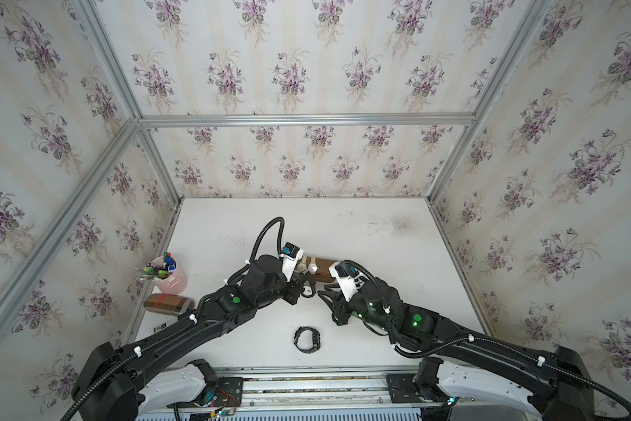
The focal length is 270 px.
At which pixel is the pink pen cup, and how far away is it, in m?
(169, 279), 0.847 m
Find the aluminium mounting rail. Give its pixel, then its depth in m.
(264, 389), 0.756 m
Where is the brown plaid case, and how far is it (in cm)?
(164, 304), 87.1 cm
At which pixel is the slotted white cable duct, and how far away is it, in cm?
(409, 416), 71.2 cm
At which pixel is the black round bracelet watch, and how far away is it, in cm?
(316, 336), 79.8 cm
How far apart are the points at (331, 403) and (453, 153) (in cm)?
99.5
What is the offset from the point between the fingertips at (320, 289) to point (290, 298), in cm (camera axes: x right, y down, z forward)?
-7.9, 0.8, -5.4
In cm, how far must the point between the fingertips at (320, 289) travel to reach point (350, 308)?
11.5
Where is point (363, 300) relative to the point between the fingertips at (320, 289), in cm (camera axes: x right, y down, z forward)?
9.1, 0.0, -10.0
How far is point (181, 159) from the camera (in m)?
1.097
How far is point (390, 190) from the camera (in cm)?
123.7
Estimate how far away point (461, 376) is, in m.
0.590
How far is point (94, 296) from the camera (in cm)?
76.7
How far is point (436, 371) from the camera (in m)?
0.640
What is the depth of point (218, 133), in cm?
102.0
